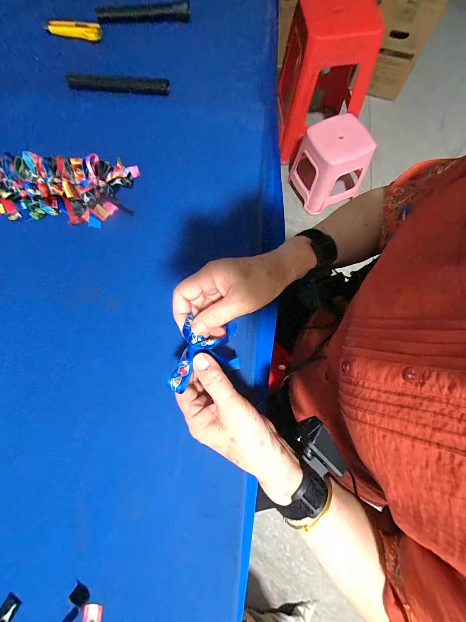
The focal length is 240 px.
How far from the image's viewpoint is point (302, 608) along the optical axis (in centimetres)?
83.3

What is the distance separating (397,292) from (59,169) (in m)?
0.572

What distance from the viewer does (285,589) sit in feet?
2.811

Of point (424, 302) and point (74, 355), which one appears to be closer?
point (424, 302)

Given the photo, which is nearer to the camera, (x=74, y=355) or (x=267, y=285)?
(x=267, y=285)

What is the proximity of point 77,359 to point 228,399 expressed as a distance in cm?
46.2

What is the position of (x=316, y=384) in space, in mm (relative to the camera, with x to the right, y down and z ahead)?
(132, 115, 381)

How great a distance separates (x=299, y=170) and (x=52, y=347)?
1.212 meters

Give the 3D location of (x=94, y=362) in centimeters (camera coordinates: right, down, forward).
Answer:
(-32.2, 11.9, 56.1)

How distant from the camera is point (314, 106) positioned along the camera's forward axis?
141.6 centimetres

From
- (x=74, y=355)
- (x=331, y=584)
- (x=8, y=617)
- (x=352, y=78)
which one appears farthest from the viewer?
(x=352, y=78)

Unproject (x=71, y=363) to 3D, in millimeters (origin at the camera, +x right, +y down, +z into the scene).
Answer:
(-357, 116, 532)

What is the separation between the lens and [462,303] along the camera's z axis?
184 millimetres

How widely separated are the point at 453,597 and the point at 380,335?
0.194 metres

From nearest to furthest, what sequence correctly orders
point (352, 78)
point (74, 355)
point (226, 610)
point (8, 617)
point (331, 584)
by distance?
point (8, 617) → point (226, 610) → point (74, 355) → point (331, 584) → point (352, 78)

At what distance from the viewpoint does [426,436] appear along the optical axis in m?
0.180

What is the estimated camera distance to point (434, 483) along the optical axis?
0.171 metres

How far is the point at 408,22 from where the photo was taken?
1.129 meters

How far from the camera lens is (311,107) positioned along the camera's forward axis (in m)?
1.424

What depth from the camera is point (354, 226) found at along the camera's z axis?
317 millimetres

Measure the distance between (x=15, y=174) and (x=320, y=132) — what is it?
109.8cm

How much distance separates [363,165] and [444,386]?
1205mm
